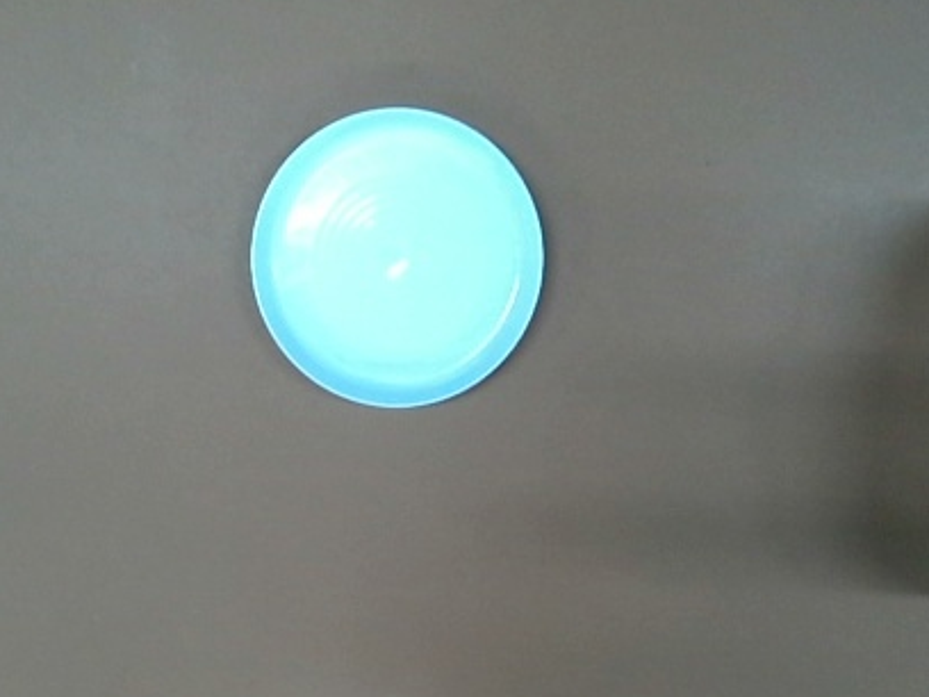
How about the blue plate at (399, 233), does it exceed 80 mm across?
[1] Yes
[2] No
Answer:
[1]
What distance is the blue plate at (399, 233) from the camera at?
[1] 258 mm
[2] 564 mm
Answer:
[2]
